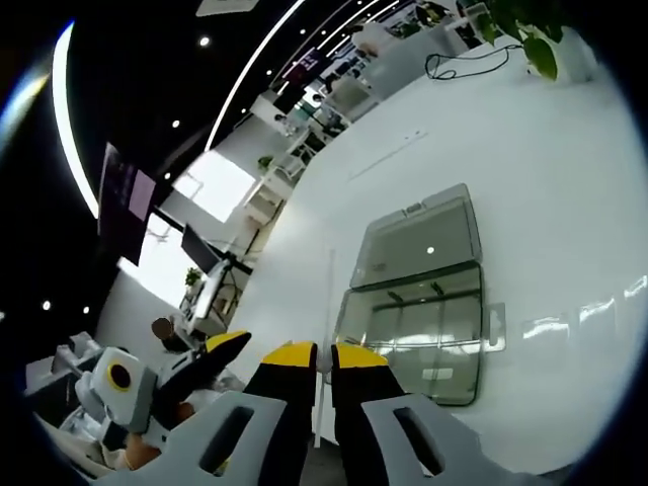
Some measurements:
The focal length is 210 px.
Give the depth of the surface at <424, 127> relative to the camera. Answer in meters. 0.416 meters.
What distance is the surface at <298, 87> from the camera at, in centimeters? Around 218.7 centimeters.
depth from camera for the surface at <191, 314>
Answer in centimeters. Depth: 213.5 centimeters.
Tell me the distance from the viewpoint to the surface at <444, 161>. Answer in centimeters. 30.4 centimeters.
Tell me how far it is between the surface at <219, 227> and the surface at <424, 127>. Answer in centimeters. Estimated: 505.9 centimeters.
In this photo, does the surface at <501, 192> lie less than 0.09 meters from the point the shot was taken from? nope
